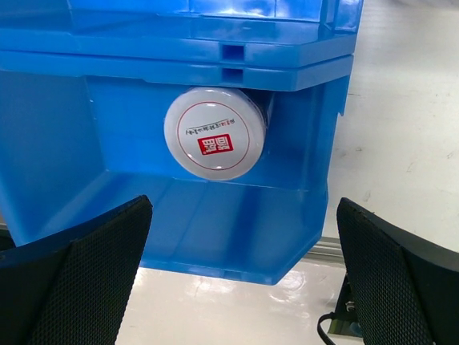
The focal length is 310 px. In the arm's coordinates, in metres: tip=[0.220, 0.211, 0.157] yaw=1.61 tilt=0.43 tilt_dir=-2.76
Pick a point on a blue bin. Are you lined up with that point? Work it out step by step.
Blue bin: pixel (100, 49)
Where the gripper would land: (258, 160)
Error right in the image ~ -0.081 m
Error up in the image ~ 0.064 m
Image right, in the arm's axes = (cos(yaw), sin(yaw)) = (cos(1.61), sin(1.61)) = (-0.039, 0.999)
Image up, in the arm's axes = (-sin(yaw), cos(yaw)) = (-0.999, -0.039)
Move = error right * image right + error up * image up = -0.081 * (-0.039, 0.999) + 0.064 * (-0.999, -0.039) = (-0.061, -0.083) m
Target = tip + move = (0.220, 0.211) + (-0.061, -0.083) = (0.159, 0.128) m
Distance to move = sqrt((-0.061)**2 + (-0.083)**2) = 0.103 m
Lined up (within 0.02 m)? 0.103 >= 0.02, so no
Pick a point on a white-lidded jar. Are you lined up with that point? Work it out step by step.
White-lidded jar: pixel (214, 125)
Where the gripper would land: (258, 160)
Error right in the image ~ -0.026 m
Error up in the image ~ 0.021 m
Image right, in the arm's axes = (cos(yaw), sin(yaw)) = (cos(1.61), sin(1.61)) = (-0.039, 0.999)
Image up, in the arm's axes = (-sin(yaw), cos(yaw)) = (-0.999, -0.039)
Move = error right * image right + error up * image up = -0.026 * (-0.039, 0.999) + 0.021 * (-0.999, -0.039) = (-0.020, -0.027) m
Target = tip + move = (0.220, 0.211) + (-0.020, -0.027) = (0.200, 0.184) m
Distance to move = sqrt((-0.020)**2 + (-0.027)**2) = 0.034 m
Lined up (within 0.02 m)? 0.034 >= 0.02, so no
